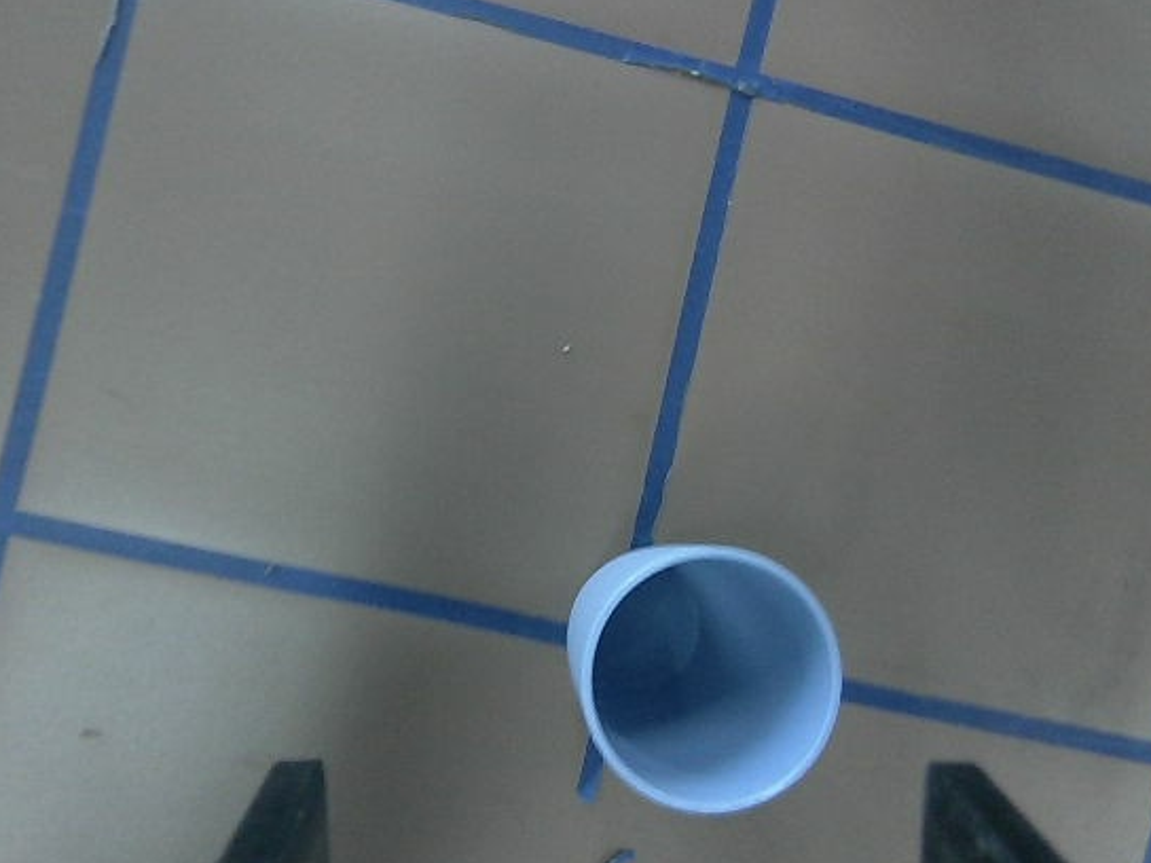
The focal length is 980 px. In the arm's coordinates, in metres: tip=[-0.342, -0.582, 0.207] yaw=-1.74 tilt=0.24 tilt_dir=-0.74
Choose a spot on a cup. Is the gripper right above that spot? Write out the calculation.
Cup: at (701, 648)
Spot straight below the gripper: (501, 634)
Offset right in the image ≈ 0.078 m
Offset up in the image ≈ -0.007 m
Image right, in the arm's axes = (cos(yaw), sin(yaw)) = (cos(-1.74), sin(-1.74)) = (-0.168, -0.986)
Image up, in the arm's axes = (-sin(yaw), cos(yaw)) = (0.986, -0.168)
Move = offset right × image right + offset up × image up = 0.078 × (-0.168, -0.986) + (-0.007) × (0.986, -0.168) = (-0.020, -0.076) m
New position = tip + move = (-0.342, -0.582) + (-0.020, -0.076) = (-0.362, -0.658) m
Distance to move = √((-0.020)² + (-0.076)²) = 0.079 m
Lined up (within 0.02 m)? 0.079 ≥ 0.02, so no
